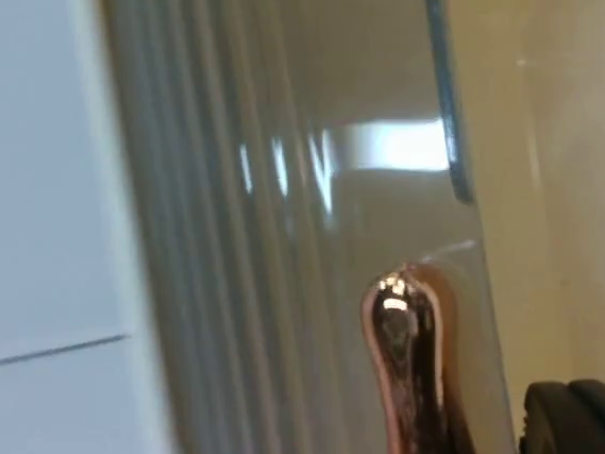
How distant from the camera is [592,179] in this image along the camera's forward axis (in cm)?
34.9

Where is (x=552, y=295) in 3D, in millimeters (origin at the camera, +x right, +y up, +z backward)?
(144, -39, -374)

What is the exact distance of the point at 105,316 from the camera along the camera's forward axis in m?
0.426

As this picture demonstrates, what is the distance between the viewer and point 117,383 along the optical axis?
43.0 centimetres

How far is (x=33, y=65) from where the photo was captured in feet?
1.321

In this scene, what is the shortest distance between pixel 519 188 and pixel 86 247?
0.268 m

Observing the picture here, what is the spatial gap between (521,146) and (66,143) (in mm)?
275

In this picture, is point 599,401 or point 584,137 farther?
point 584,137

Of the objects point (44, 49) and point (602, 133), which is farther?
point (44, 49)

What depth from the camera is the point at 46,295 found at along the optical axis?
0.408 meters

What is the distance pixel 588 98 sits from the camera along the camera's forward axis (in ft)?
1.135

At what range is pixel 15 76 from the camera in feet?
1.306

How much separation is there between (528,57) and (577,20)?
0.034 meters

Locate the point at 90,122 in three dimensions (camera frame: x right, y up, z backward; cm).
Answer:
(-13.3, 6.6, -41.9)

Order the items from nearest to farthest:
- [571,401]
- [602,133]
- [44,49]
[571,401] < [602,133] < [44,49]

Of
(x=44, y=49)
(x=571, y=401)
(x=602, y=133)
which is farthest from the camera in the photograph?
(x=44, y=49)

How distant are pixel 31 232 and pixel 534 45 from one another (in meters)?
0.315

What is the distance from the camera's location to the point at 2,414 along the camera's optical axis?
398 millimetres

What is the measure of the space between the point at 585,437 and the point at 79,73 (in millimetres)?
390

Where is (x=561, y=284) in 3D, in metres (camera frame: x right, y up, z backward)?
(0.148, -0.033, -0.371)

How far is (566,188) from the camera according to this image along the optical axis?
1.189 ft

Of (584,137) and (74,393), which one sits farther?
(74,393)
